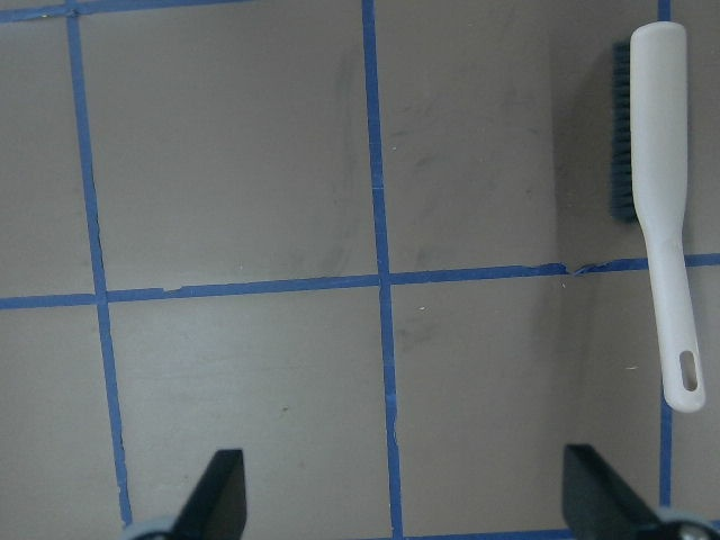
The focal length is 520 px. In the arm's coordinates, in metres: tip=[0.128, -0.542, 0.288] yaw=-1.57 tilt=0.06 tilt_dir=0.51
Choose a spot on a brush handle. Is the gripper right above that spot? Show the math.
Brush handle: pixel (658, 44)
Where the gripper would land: (388, 325)
Error right in the image ≈ 0.193 m
Error up in the image ≈ 0.209 m
Image right, in the arm's axes = (cos(yaw), sin(yaw)) = (cos(-1.57), sin(-1.57)) = (0.001, -1.000)
Image up, in the arm's axes = (-sin(yaw), cos(yaw)) = (1.000, 0.001)
Move = error right × image right + error up × image up = 0.193 × (0.001, -1.000) + 0.209 × (1.000, 0.001) = (0.209, -0.193) m
New position = tip + move = (0.128, -0.542) + (0.209, -0.193) = (0.337, -0.735) m
Distance to move = √(0.209² + (-0.193)²) = 0.284 m
Lined up (within 0.02 m)? 0.284 ≥ 0.02, so no
